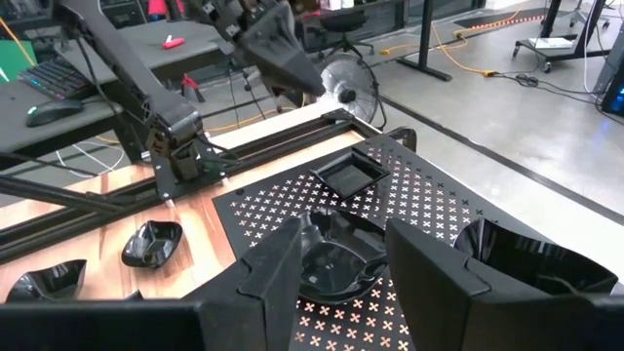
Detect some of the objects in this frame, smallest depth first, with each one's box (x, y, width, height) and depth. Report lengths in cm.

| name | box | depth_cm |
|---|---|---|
| black plastic bowl | [454, 219, 164, 76] | 20.9 |
| black perforated mat | [214, 136, 331, 215] | 31.7 |
| black square tray | [310, 147, 80, 53] | 35.3 |
| black computer mouse | [26, 99, 58, 29] | 78.2 |
| black keyboard | [19, 58, 79, 41] | 93.9 |
| black fan | [316, 53, 63, 70] | 215.7 |
| black office chair | [320, 11, 54, 48] | 336.9 |

